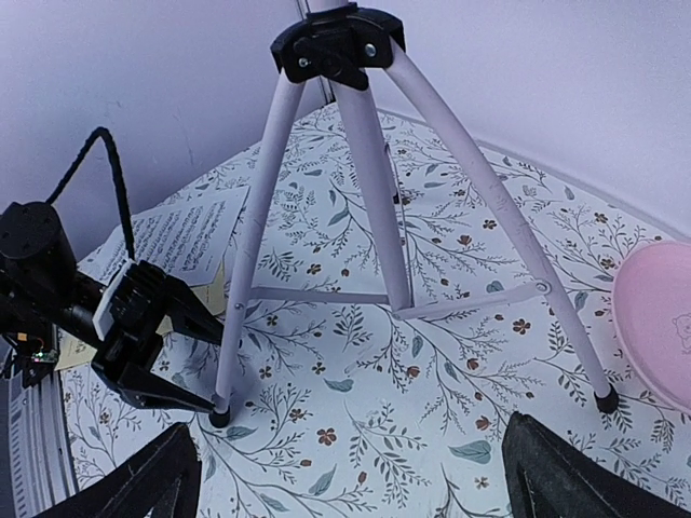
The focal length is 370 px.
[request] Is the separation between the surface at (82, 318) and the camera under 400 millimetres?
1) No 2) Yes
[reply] 2)
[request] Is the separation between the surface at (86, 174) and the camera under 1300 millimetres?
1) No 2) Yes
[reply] 2)
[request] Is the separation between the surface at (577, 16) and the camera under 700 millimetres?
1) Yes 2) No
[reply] 1)
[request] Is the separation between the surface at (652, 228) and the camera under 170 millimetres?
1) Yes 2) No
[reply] 2)
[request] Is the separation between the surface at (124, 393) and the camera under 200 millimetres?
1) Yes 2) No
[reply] 2)
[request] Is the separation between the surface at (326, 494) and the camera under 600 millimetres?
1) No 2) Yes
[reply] 2)
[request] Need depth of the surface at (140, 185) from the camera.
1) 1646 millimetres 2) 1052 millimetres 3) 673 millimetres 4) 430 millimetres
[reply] 3)
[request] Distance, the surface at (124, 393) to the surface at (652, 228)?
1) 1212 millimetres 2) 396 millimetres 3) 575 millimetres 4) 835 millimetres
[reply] 3)
